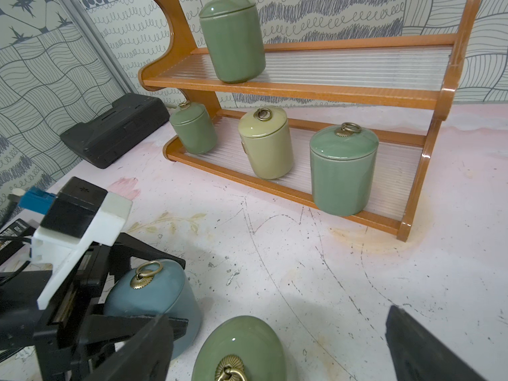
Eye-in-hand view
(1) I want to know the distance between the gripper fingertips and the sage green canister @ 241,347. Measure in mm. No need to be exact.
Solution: The fingertips are 100 millimetres from the sage green canister @ 241,347.
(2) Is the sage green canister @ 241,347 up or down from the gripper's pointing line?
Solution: In the gripper frame, the vertical direction toward the sage green canister @ 241,347 is down.
